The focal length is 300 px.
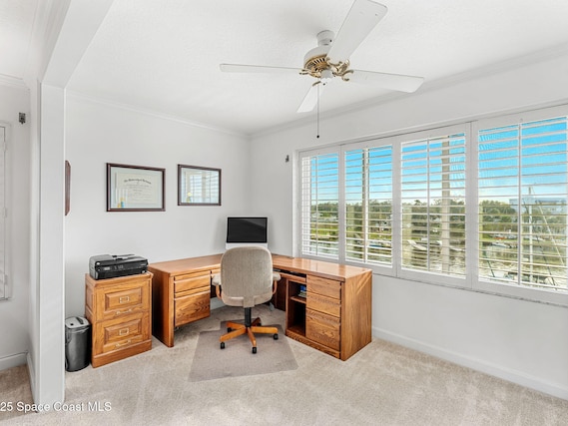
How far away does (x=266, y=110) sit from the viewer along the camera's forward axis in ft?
11.4

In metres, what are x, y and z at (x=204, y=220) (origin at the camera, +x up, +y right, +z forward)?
(-0.11, -1.08, 4.09)

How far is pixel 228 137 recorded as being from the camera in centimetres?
434

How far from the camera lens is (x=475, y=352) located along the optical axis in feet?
8.15

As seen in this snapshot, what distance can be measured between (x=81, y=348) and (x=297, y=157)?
306cm

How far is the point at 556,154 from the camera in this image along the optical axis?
6.86 ft

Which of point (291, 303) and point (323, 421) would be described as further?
point (291, 303)

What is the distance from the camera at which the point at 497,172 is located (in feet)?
7.80

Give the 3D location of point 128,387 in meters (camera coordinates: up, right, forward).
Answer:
(-1.34, -1.19, 2.33)

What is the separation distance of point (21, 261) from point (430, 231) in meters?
3.73

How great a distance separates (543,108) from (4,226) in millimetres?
4482

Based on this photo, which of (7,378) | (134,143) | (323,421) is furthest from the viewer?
(134,143)

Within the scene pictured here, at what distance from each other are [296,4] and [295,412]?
99.9 inches

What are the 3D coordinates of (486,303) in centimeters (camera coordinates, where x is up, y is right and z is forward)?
(-77, 171, 244)

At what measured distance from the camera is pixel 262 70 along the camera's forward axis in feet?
6.14

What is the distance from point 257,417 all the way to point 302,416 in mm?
305

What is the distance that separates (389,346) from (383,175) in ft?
5.76

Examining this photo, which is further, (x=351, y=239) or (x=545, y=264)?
(x=351, y=239)

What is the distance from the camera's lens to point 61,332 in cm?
218

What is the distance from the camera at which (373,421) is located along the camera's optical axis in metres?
1.92

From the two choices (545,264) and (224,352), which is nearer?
(545,264)

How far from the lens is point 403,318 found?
2952mm

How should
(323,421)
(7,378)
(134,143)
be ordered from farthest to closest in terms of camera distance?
1. (134,143)
2. (7,378)
3. (323,421)
